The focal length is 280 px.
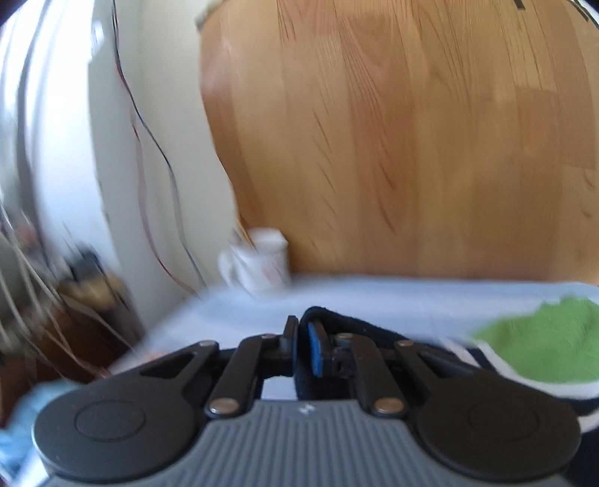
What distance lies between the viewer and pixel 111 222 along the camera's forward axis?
1.413 ft

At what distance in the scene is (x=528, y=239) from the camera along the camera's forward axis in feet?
1.16

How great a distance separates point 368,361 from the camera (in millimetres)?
77

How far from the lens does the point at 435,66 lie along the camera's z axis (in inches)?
12.64

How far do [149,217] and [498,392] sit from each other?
0.60m

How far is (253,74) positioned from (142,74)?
0.28 m

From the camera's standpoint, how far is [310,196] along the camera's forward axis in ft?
1.45

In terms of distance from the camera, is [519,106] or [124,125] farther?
[124,125]

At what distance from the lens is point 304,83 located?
38.4 cm

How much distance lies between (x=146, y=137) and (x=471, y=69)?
1.982ft

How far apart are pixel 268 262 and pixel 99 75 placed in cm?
50.1

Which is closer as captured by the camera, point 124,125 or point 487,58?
point 487,58

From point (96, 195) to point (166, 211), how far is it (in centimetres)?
16.7

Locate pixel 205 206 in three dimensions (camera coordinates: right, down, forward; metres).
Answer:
(-0.202, -0.085, 0.541)

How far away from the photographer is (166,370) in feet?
0.23

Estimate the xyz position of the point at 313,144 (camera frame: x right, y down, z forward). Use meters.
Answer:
(0.012, -0.160, 0.411)

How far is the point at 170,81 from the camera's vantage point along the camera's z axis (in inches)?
17.74

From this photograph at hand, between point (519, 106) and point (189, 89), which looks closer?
point (519, 106)

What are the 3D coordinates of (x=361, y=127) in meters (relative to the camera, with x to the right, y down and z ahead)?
(0.083, -0.181, 0.385)

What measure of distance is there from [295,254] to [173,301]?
306mm

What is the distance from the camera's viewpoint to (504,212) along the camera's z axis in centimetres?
35.5
